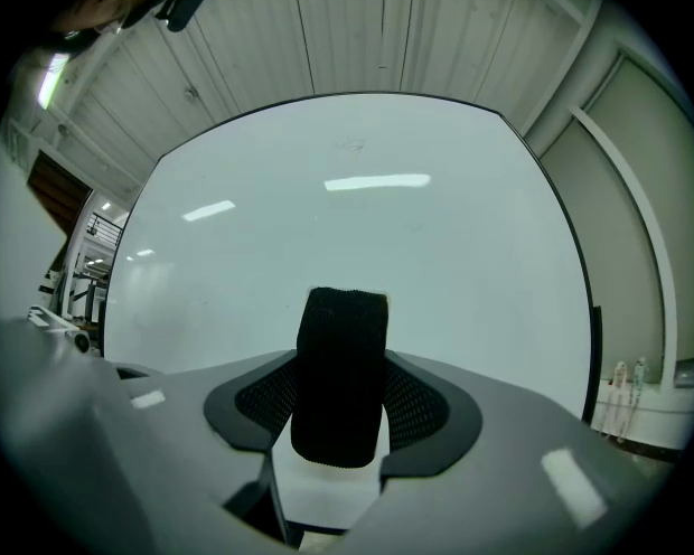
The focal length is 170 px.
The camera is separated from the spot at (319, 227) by 8.4 inches.
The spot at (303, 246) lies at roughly 8.3 inches from the camera.
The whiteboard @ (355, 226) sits 8.5 inches from the camera.
